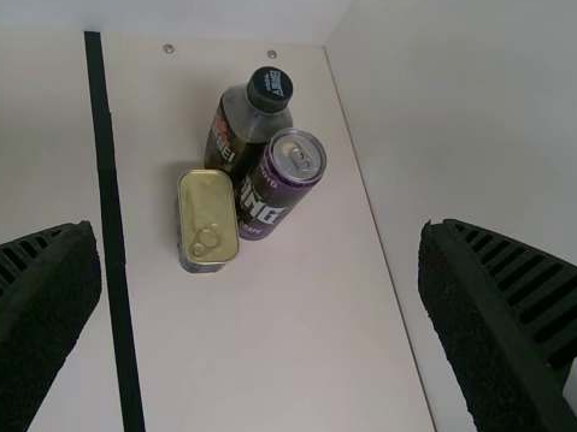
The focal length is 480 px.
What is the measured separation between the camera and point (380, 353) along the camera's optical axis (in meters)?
0.537

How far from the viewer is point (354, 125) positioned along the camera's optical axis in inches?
24.85

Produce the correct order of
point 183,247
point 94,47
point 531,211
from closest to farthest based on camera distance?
1. point 531,211
2. point 183,247
3. point 94,47

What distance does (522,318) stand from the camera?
79 mm

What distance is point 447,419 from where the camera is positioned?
1.679 feet

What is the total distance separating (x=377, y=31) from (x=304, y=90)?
0.127 m

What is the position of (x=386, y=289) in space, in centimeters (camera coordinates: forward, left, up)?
(57.1, -11.7, -8.8)

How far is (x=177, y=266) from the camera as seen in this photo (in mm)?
494

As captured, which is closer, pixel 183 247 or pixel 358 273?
pixel 183 247

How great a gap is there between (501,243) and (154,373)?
416mm

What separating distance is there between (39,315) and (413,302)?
512mm

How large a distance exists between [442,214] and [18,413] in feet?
1.530

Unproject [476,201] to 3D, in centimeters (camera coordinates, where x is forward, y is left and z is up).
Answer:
(45.2, -18.1, 1.4)

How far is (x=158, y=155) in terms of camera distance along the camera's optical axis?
53.3 cm

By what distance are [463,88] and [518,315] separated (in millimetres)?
420

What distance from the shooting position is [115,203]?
0.496 m

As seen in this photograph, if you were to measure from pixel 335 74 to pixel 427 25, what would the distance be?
19.1cm

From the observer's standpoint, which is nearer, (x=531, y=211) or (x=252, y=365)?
(x=531, y=211)

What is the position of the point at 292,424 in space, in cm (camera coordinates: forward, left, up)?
(47.4, -0.4, -20.7)

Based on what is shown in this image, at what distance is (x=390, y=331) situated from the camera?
0.552 meters

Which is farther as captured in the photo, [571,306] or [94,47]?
[94,47]

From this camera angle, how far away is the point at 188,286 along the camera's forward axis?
49.0cm

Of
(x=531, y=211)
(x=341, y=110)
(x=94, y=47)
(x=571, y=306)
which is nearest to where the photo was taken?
(x=571, y=306)
